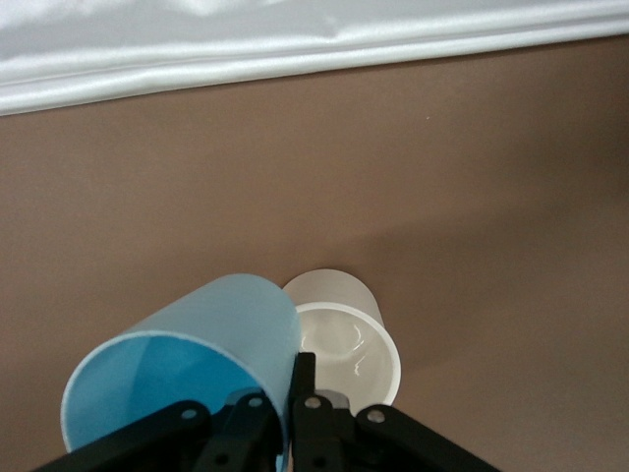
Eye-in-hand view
The cup at pixel 187,365 is how far from the point at pixel 344,339? Use centimeters. 15.3 cm
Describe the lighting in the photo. Dim overall, with soft shadows
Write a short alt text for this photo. A black robotic gripper reaches toward a blue cup and a white cup on a brown surface.
I want the one farther from the camera, the cup at pixel 187,365 or the point at pixel 344,339. The point at pixel 344,339
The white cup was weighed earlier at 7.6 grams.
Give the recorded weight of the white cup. 7.6 grams
How far into the scene is point 152,35, counting from the camera? Use centimeters. 26.8 cm
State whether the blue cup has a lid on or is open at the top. Open, with no lid
